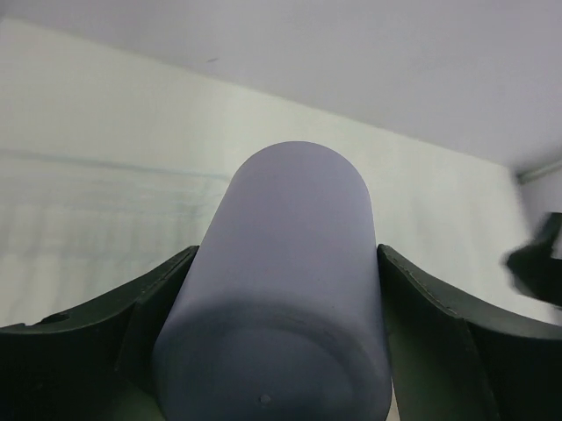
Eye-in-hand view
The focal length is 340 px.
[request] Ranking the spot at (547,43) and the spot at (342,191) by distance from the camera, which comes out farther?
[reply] The spot at (547,43)
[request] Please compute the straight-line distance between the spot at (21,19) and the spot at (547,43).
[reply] About 0.795 metres
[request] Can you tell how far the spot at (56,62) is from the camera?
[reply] About 0.491 metres
